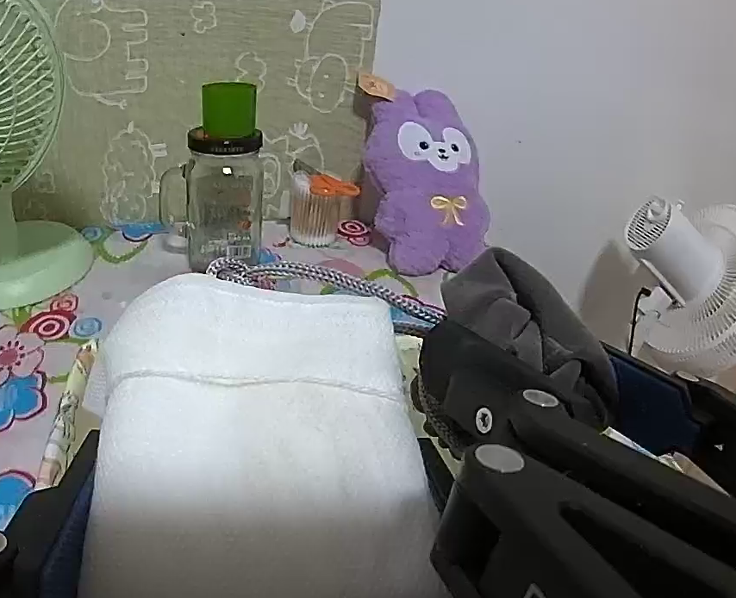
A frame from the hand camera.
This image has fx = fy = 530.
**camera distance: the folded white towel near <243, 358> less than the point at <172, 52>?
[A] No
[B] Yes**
[B] Yes

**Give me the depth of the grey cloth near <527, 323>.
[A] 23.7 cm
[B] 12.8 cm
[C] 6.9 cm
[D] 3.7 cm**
[B] 12.8 cm

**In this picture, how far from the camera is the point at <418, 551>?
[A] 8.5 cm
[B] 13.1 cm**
[A] 8.5 cm

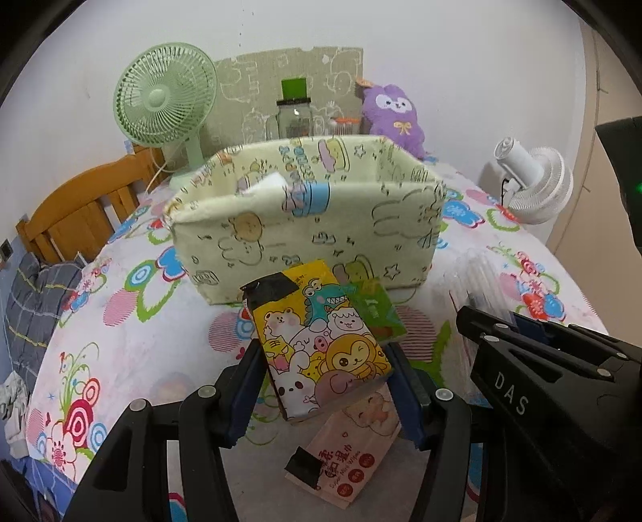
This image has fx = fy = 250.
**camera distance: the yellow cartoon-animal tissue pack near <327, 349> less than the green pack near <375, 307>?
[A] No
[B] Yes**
[B] Yes

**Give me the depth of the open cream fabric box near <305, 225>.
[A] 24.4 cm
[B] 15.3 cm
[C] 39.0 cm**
[B] 15.3 cm

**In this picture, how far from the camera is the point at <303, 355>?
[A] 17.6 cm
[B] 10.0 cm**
[B] 10.0 cm

